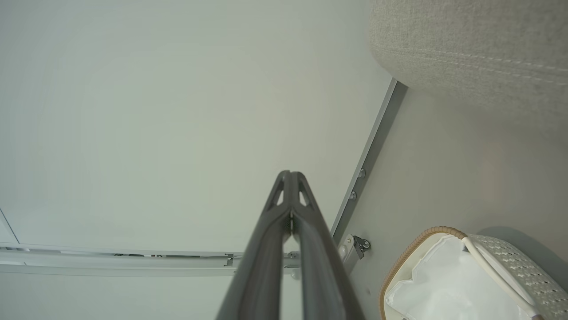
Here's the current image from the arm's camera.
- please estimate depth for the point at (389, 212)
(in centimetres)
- 68.4 cm or so.
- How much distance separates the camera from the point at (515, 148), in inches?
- It's 14.9 in away.
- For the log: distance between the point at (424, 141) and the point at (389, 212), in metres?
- It's about 0.242 m.
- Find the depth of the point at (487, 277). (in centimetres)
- 35.9 cm from the camera.
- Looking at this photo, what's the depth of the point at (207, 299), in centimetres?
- Somewhere near 69.7 cm.
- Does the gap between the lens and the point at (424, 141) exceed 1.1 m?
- nope
